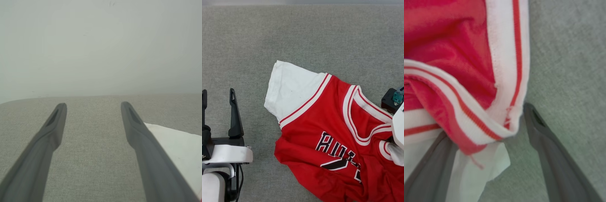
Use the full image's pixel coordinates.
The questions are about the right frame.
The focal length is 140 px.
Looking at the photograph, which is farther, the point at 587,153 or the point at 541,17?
the point at 587,153

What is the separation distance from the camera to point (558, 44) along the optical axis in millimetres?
78

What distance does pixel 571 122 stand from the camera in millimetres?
92

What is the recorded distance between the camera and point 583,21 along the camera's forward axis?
2.97 inches

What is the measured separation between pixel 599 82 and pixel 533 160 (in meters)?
0.07

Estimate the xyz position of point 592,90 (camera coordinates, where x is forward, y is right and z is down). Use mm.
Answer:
(87, 53, -6)

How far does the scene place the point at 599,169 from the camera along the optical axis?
0.11 meters

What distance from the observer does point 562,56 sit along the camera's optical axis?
80mm

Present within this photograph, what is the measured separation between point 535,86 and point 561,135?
0.04 m

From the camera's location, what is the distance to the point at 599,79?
0.09m

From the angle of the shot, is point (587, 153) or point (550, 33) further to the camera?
point (587, 153)

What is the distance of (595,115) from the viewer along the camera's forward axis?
92 millimetres

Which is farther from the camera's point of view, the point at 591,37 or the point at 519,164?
the point at 519,164

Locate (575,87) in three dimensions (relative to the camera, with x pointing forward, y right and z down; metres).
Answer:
(0.085, 0.042, -0.008)

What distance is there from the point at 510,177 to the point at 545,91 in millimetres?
70

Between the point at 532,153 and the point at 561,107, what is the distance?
38 mm

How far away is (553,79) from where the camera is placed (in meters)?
0.08

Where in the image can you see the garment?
[427,70]
